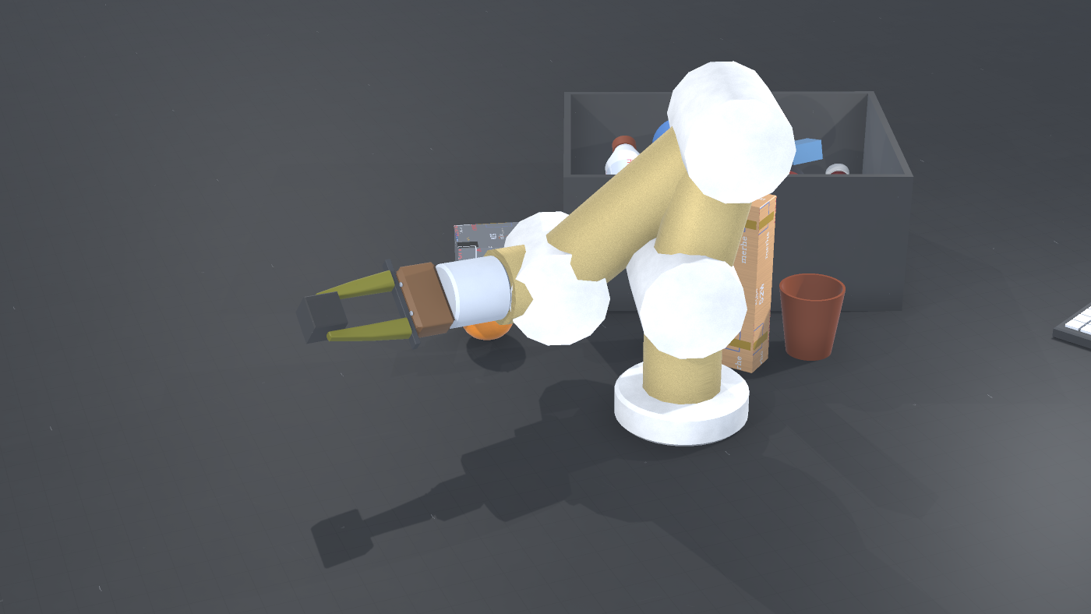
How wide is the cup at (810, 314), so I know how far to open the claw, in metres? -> 0.06 m
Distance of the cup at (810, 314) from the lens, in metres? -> 1.98 m
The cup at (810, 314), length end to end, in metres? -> 0.10 m
